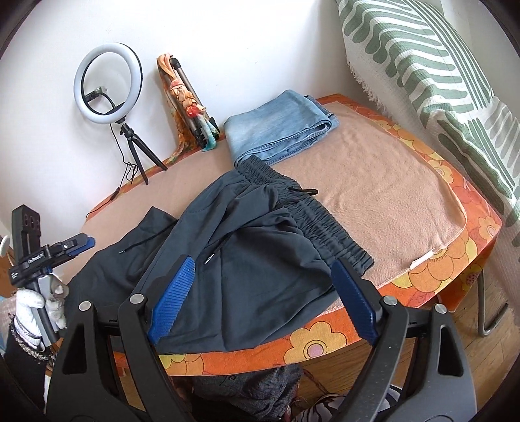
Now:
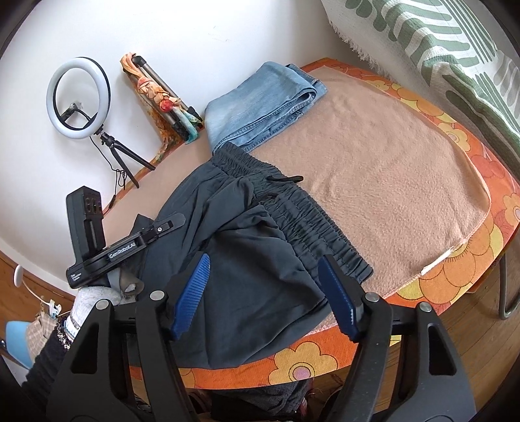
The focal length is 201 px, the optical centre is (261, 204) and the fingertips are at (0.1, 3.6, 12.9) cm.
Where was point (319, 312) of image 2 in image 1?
[332, 293]
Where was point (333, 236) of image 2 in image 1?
[344, 235]
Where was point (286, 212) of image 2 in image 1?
[305, 215]
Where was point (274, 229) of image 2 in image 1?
[294, 228]
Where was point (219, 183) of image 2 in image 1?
[242, 188]
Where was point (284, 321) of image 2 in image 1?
[302, 302]
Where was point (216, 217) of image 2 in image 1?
[245, 213]
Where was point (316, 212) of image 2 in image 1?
[329, 217]
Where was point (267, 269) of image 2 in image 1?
[287, 259]
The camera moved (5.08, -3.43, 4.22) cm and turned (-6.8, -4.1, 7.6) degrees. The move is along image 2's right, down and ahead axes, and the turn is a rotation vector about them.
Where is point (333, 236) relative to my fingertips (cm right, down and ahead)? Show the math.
Same point in image 1: (344, 235)
Lens distortion: small
With the camera's turn undone = (344, 235) rotated by (6.8, 4.1, -7.6) degrees = (363, 199)
Disparity in y = 199 - 236 = -37 px
Pixels from centre = 199 - 204 = -5 px
Depth = (focal length * move down - pixels from centre * move ahead) / disparity = (201 * (-3.43) - (-5) * 4.22) / (-37) = (-689.43 - (-21.1)) / (-37) = -668.33 / (-37) = 18.1 cm
Right of the camera ~ 6.9 cm
Down from the camera ~ 3.0 cm
Offset = (right, down, depth) - fingertips = (6.9, 3.0, 18.1) - (0.1, 3.6, 12.9) = (6.8, -0.6, 5.2) cm
Would closing now pinch that exact spot? no
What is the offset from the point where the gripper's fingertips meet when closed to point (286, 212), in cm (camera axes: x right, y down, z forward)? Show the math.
Same point in image 1: (305, 215)
Lens distortion: small
With the camera's turn undone = (305, 215) rotated by (6.8, 4.1, -7.6) degrees = (320, 184)
Disparity in x = 320 - 286 = 34 px
Pixels from centre = 320 - 261 = 59 px
Depth = (focal length * move right - pixels from centre * move ahead) / disparity = (201 * 5.08 - 59 * 4.22) / 34 = (1021.08 - 248.98) / 34 = 772.1 / 34 = 22.7 cm
Right of the camera = (x - centre x) * depth / focal length = (286 - 261) * 22.7 / 201 = 2.8 cm
Down from the camera = (y - centre y) * depth / focal length = (212 - 204) * 22.7 / 201 = 0.9 cm
Offset = (right, down, depth) - fingertips = (2.8, 0.9, 22.7) - (0.1, 3.6, 12.9) = (2.7, -2.7, 9.8) cm
Would closing now pinch that exact spot? no
